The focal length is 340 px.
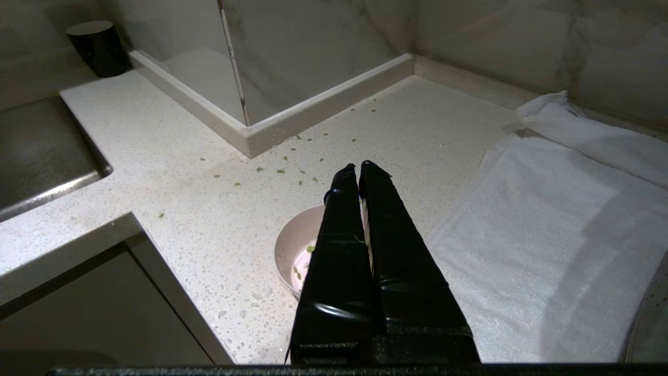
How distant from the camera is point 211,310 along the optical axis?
1.106 ft

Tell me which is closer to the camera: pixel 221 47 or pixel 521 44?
pixel 221 47

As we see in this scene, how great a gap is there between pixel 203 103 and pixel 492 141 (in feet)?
1.580

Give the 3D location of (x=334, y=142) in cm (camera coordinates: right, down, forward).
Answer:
(0.1, -7.7, 54.1)

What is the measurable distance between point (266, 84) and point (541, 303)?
0.433 metres

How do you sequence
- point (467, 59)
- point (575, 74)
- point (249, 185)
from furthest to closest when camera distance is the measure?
point (467, 59) > point (575, 74) > point (249, 185)

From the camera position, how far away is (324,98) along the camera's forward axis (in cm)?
57.2

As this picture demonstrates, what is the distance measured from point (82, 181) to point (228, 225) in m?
0.620

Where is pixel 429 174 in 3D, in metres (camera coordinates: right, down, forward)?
(0.136, -0.023, 0.475)

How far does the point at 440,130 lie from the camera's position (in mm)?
556

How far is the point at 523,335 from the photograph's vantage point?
0.986 ft

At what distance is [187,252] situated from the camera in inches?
15.36

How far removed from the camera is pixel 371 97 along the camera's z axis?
650 millimetres

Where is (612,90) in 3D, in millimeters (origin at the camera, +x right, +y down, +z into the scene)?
(418, -150, 495)

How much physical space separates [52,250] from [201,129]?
0.275 m

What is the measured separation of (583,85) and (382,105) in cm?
31.9

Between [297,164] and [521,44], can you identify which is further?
[521,44]

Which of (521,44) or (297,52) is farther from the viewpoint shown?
(521,44)

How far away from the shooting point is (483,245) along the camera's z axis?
378 mm

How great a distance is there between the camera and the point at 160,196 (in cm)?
46.1

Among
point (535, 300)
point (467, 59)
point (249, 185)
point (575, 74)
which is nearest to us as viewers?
point (535, 300)

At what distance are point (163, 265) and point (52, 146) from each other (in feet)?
1.939

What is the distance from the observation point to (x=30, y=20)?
71.8cm
